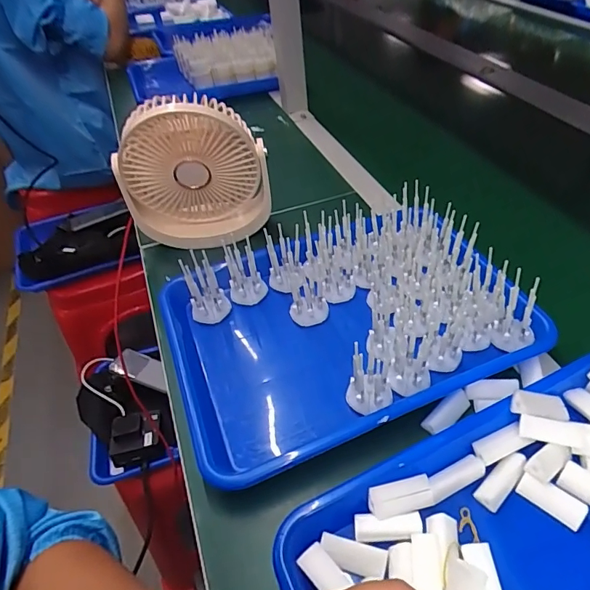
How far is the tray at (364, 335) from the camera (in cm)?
43.7
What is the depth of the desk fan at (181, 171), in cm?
51.5
